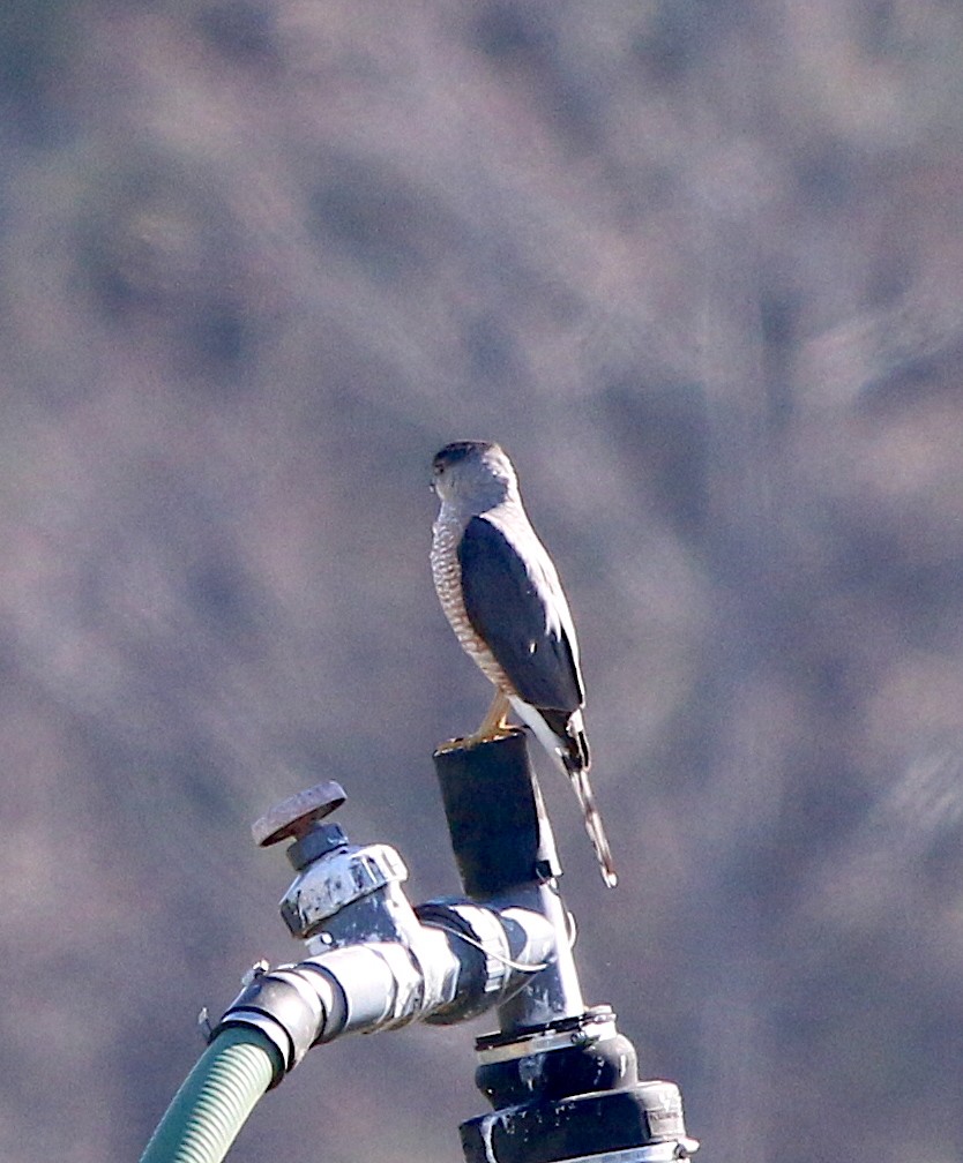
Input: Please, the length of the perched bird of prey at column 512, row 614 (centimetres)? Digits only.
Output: 44
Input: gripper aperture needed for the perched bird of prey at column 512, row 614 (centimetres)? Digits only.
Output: 11
